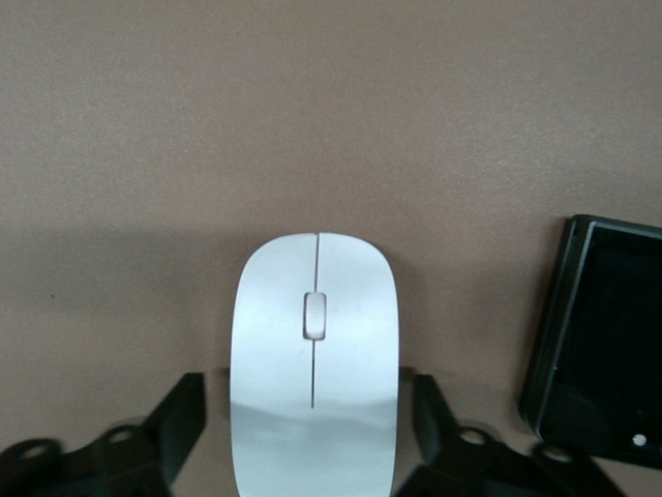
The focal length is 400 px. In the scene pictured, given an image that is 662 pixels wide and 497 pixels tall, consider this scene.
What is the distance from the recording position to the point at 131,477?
87mm

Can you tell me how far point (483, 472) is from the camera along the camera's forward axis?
0.096 metres

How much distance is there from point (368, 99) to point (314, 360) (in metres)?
0.093

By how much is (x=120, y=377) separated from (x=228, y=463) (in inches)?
2.14

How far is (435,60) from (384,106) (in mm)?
24

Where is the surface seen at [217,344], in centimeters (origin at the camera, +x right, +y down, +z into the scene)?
(-4.5, 3.5, 15.4)

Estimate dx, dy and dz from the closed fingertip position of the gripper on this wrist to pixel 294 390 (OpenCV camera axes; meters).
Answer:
(-0.003, -0.017, -0.034)

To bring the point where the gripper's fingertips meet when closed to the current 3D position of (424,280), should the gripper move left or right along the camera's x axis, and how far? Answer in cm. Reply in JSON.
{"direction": "right", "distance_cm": 4.4}

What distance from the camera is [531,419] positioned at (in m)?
0.143

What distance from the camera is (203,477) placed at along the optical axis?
158 mm

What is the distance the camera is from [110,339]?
0.155 meters

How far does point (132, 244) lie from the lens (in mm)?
152

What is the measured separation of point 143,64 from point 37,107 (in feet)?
0.143

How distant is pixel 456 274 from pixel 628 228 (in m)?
0.057

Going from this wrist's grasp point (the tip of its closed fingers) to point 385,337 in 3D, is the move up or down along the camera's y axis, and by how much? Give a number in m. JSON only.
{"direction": "up", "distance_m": 0.035}

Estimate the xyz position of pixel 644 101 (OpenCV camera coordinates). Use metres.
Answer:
(0.110, -0.053, 0.141)

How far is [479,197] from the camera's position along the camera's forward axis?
0.146m

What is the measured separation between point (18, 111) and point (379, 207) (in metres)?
0.140

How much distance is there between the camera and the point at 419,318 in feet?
0.493

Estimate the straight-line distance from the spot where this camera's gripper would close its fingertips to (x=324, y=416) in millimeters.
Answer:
36

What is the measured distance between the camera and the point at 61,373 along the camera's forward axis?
0.516ft

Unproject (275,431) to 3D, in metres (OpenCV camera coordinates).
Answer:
(-0.019, 0.059, 0.132)
